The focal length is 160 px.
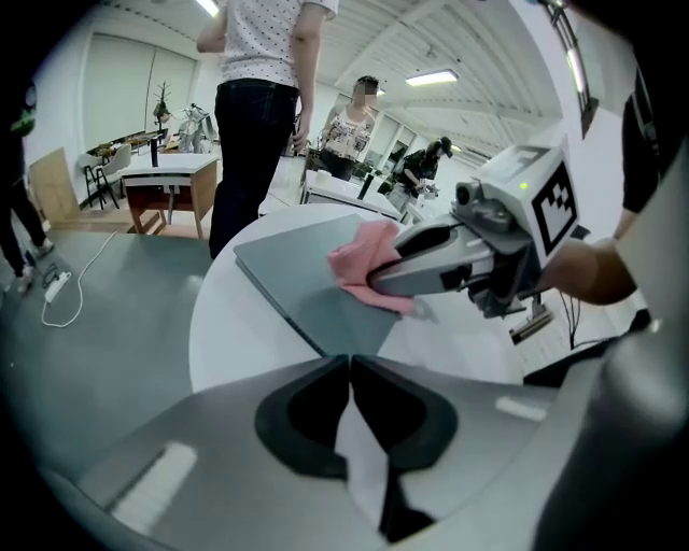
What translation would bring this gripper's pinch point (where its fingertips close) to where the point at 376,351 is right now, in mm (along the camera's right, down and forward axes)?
(14, 10, 17)

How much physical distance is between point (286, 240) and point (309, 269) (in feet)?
0.149

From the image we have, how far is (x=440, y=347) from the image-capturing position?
0.565ft

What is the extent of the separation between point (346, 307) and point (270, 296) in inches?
2.57

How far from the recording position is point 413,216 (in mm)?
1633

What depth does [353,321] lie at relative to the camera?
5.44 inches

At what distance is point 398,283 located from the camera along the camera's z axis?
136 millimetres

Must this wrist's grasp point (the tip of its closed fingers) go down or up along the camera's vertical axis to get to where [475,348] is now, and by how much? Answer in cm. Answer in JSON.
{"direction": "down", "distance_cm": 5.7}

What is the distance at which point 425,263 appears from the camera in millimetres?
122

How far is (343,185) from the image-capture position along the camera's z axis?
3.806 feet

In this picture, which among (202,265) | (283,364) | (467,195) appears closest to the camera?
(283,364)

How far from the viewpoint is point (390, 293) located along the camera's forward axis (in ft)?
0.481

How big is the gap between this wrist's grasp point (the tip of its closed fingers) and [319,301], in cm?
5.4

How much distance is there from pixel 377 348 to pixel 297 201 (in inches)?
99.96

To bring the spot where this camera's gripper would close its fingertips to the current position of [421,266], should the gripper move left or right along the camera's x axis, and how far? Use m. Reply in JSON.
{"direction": "right", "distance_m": 0.048}

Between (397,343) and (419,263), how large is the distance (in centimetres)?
8.3

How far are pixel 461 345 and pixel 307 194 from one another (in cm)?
102.3

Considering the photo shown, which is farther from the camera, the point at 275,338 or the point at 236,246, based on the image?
the point at 236,246

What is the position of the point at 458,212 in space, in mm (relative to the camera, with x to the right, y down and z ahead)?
(108, -63, 140)

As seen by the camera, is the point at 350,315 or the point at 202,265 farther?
the point at 202,265

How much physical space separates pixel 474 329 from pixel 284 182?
10.886 ft

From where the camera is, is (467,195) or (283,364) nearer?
(283,364)

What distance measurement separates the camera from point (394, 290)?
14.2cm

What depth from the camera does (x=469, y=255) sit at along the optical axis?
10.2cm

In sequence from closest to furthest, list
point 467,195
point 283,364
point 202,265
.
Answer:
1. point 283,364
2. point 467,195
3. point 202,265

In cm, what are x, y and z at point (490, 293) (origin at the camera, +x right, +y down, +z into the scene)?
(13.9, 1.8, 13.2)

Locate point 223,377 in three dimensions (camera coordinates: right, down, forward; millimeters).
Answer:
(-81, 65, 78)
